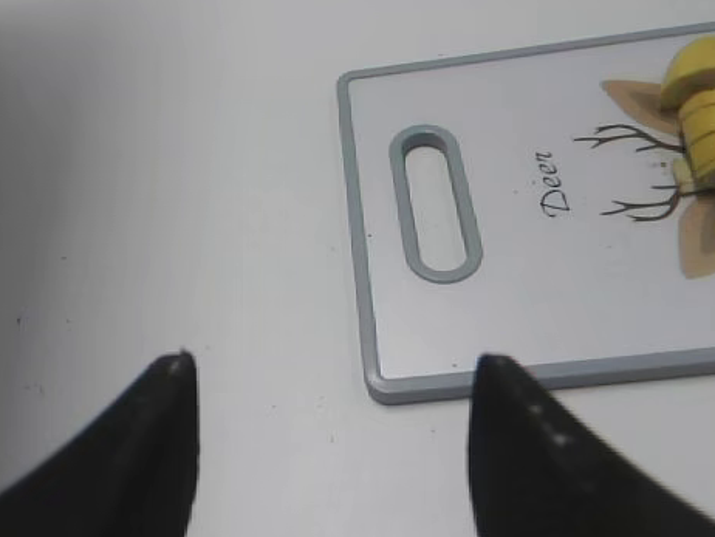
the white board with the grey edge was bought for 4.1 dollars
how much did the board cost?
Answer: it cost 4.1 dollars.
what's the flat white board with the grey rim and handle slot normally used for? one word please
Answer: cutting
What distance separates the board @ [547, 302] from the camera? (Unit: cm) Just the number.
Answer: 37.4
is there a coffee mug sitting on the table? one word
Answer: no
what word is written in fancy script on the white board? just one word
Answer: deer
